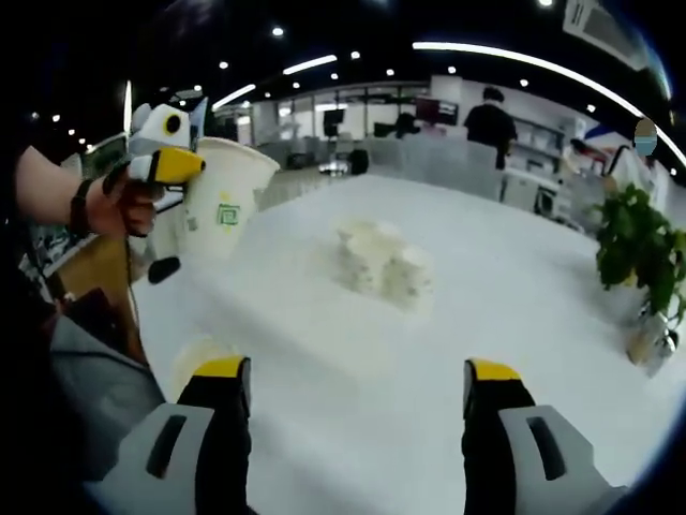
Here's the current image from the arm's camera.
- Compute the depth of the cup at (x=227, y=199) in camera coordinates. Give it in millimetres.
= 133
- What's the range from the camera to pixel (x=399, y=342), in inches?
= 11.4
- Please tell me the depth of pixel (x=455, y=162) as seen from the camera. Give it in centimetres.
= 95.4
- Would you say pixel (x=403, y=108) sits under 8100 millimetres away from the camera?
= Yep.
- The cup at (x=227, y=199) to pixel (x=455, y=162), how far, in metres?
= 1.094
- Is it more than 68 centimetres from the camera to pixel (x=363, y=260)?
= Nope.
